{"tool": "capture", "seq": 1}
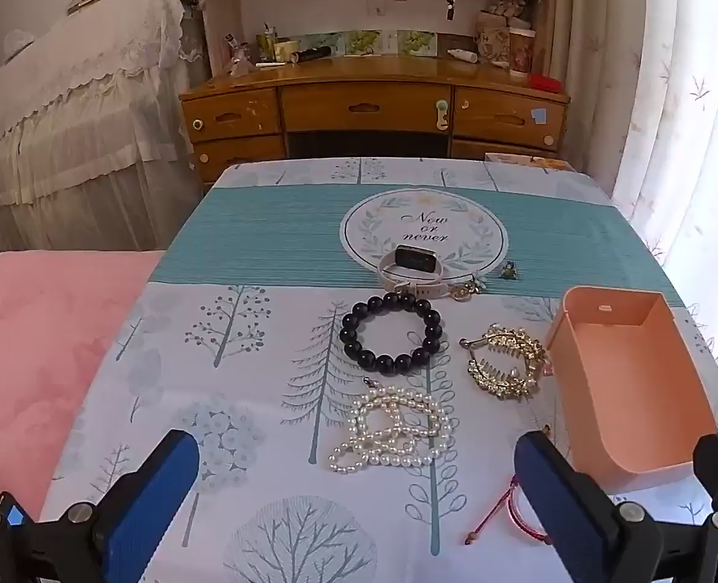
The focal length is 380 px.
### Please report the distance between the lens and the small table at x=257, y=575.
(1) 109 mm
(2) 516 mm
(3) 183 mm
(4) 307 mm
(3)

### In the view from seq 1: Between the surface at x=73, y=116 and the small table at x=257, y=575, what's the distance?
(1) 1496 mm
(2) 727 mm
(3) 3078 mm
(1)

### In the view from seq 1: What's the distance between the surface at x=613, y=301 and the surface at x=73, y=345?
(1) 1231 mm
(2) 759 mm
(2)

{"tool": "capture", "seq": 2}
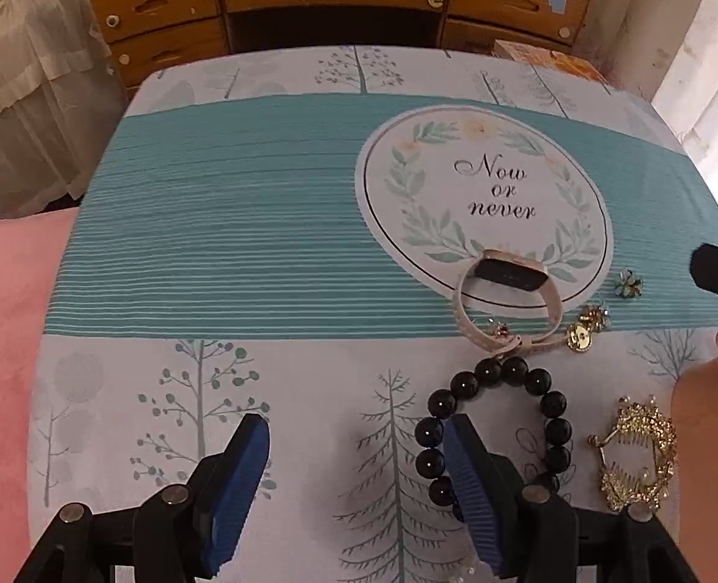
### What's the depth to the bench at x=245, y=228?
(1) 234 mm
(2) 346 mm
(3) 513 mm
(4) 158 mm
(1)

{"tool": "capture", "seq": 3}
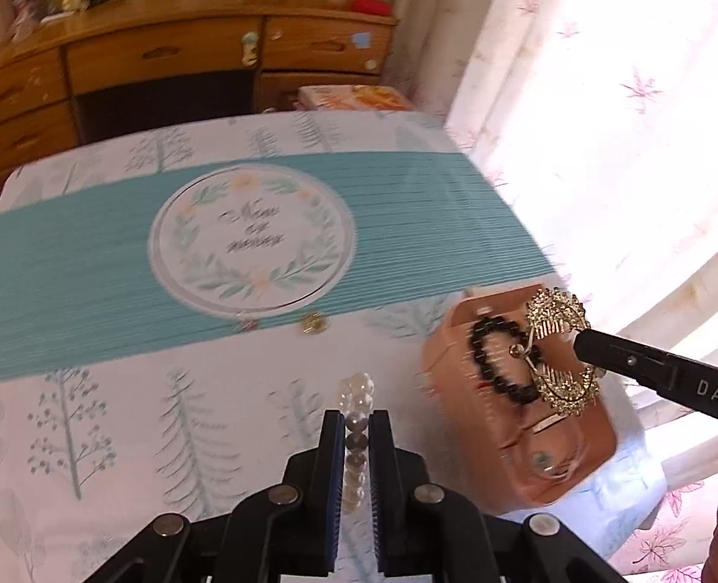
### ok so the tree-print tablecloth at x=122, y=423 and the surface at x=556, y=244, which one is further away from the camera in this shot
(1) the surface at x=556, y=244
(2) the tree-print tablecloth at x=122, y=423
(1)

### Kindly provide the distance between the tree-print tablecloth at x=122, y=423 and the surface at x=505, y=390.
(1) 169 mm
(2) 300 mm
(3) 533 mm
(2)

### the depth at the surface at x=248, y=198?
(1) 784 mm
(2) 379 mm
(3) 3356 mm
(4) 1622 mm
(2)

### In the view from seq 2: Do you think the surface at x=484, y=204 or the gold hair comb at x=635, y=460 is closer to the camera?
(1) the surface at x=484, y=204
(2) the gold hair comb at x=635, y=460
(2)

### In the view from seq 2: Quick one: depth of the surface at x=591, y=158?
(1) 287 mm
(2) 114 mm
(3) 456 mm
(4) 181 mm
(1)

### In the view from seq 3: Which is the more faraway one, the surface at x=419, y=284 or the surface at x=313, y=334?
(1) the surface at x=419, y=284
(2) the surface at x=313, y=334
(1)

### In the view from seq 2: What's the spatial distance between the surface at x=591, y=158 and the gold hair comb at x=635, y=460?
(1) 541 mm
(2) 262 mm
(2)

